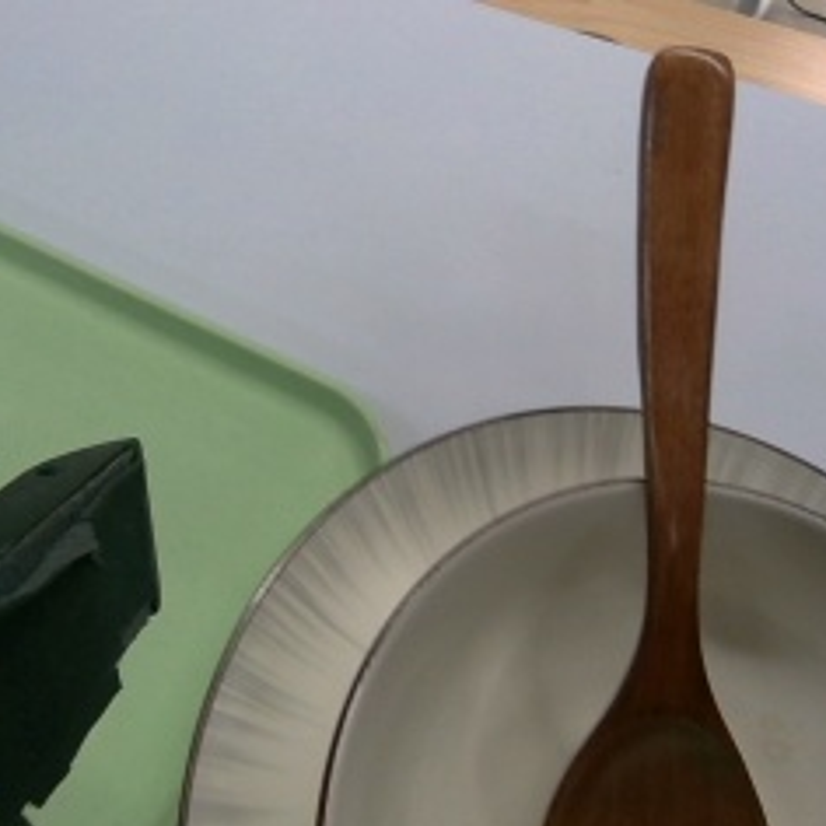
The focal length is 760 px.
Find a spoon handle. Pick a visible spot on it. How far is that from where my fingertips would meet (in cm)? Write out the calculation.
Where the fingertips would meet: pixel (517, 463), depth ~ 11.2 cm
Spoon handle: pixel (687, 85), depth ~ 13.5 cm
Forward = object depth - fingertip depth = 13.5 - 11.2 = 2.3 cm
Right of the fingertips ~ 3.2 cm
Down from the fingertips ~ -6.6 cm
Total distance = sqrt(forward**2 + right**2 + down**2) = sqrt(2.3**2 + 3.2**2 + (-6.6)**2) = 7.7 cm
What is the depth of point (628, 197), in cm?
29.5
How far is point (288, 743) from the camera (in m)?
0.165
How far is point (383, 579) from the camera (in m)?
0.190
